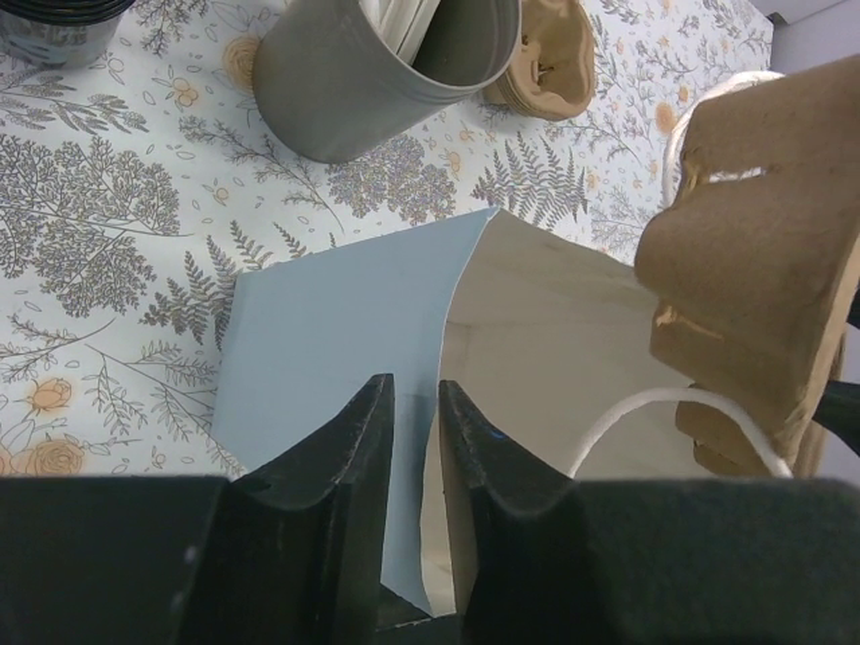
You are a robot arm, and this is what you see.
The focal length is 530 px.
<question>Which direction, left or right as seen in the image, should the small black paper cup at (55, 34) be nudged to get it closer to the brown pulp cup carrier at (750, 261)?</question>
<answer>Right</answer>
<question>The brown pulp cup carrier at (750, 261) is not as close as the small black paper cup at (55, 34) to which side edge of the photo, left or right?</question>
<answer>Left</answer>
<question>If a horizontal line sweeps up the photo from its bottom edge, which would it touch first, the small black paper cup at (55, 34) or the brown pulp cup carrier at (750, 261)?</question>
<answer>The brown pulp cup carrier</answer>
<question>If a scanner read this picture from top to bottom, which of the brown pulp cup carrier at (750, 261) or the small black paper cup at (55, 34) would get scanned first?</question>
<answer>The small black paper cup</answer>
